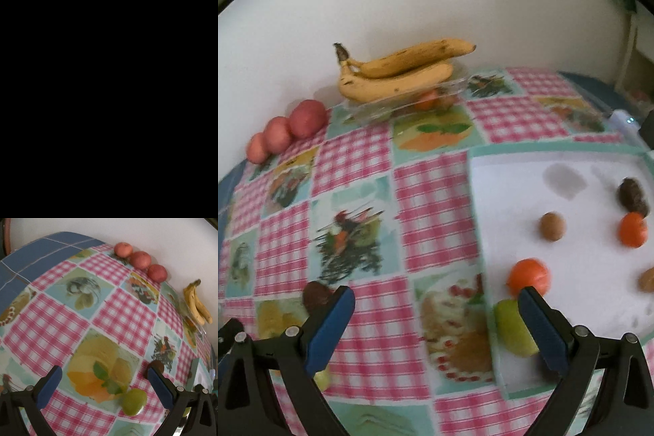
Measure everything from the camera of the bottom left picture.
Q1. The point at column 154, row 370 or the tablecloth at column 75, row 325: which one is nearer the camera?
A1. The point at column 154, row 370.

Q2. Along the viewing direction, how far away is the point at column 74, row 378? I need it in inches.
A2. Around 5.3 inches.

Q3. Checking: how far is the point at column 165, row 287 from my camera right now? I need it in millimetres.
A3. Around 353 millimetres.

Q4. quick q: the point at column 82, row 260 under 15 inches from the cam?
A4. Yes.

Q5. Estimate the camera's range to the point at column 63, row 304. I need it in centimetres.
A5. Around 17.3 centimetres.

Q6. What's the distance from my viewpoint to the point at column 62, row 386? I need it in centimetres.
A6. Around 12.2 centimetres.

